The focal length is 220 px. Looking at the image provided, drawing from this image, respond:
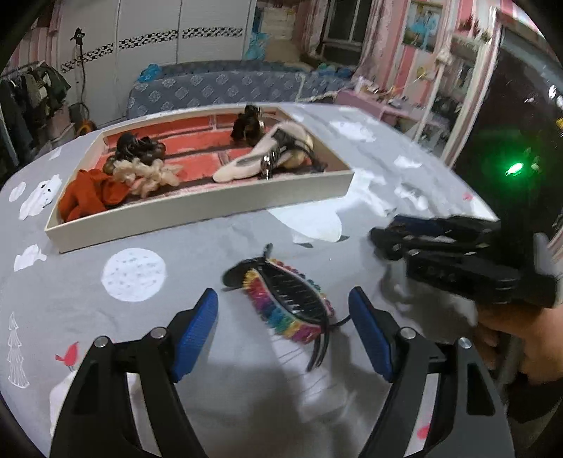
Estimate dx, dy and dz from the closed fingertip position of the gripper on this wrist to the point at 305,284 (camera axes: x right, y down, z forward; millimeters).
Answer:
(15, -2, 1)

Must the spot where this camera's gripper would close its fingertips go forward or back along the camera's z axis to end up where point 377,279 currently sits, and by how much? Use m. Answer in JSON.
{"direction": "forward", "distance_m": 0.036}

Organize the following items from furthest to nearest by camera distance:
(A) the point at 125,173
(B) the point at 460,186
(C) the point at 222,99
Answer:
(C) the point at 222,99 > (B) the point at 460,186 > (A) the point at 125,173

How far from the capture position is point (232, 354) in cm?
11.5

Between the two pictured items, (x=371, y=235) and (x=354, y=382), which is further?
(x=371, y=235)

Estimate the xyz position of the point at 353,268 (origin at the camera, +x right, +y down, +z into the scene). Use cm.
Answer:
(5.9, 3.1, 17.3)

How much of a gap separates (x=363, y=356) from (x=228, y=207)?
0.529ft

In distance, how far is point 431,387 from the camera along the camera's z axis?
0.328 feet

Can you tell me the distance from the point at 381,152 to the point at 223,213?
314 mm

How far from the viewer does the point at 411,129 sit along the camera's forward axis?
176.1 cm

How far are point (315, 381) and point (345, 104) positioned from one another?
1.958 metres

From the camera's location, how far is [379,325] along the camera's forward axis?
3.11 inches

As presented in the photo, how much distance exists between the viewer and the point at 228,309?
137 millimetres

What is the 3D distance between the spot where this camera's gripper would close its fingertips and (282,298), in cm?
0.8

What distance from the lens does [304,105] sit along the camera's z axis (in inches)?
19.19

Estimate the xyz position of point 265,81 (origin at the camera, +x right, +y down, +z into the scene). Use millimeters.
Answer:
(-115, -1076, 1283)

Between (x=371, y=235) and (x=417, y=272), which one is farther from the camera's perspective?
(x=371, y=235)

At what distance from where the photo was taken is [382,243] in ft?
0.591

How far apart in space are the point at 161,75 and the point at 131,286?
2.708 m

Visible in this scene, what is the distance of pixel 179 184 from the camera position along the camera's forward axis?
216mm

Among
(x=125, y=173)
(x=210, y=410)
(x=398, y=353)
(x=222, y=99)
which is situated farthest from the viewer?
(x=222, y=99)

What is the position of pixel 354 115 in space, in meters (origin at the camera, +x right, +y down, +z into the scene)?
(0.190, -0.304, 0.490)

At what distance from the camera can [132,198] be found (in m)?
0.192

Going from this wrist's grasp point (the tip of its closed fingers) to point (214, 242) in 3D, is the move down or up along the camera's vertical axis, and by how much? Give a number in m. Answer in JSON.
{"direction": "up", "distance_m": 0.025}

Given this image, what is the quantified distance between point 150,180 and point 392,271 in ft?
0.806

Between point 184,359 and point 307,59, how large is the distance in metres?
3.749

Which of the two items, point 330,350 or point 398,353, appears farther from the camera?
point 330,350
